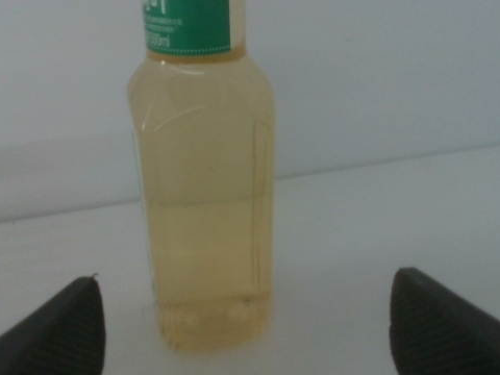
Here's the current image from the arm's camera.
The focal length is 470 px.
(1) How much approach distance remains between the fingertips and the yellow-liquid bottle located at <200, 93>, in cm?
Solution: 9 centimetres.
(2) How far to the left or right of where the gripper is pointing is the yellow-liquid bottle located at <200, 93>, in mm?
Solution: Left by 15 millimetres.
